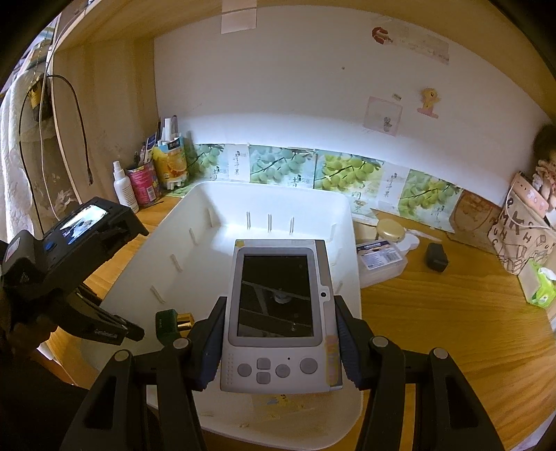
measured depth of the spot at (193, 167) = 52.8 cm.
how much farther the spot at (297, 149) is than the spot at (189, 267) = 12.4 cm.
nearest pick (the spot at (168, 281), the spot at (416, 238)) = The spot at (168, 281).
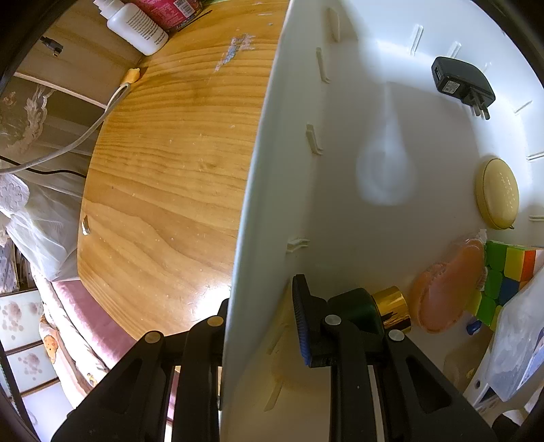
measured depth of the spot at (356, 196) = 12.1 cm.
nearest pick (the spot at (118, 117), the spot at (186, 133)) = The spot at (186, 133).
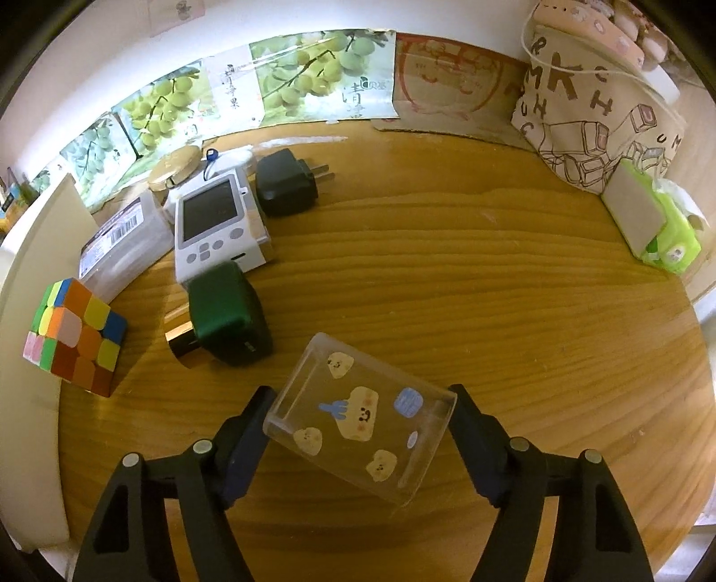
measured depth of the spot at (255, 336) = 10.7 cm.
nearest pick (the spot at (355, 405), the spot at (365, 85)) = The spot at (355, 405).
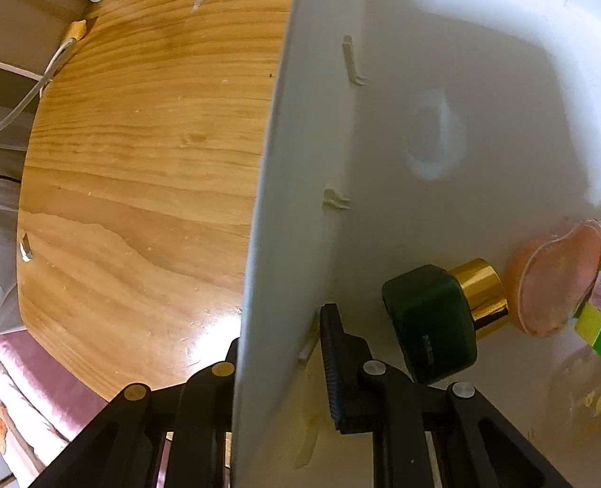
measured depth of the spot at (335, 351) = 8.7 cm.
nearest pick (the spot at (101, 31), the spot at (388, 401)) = The spot at (388, 401).
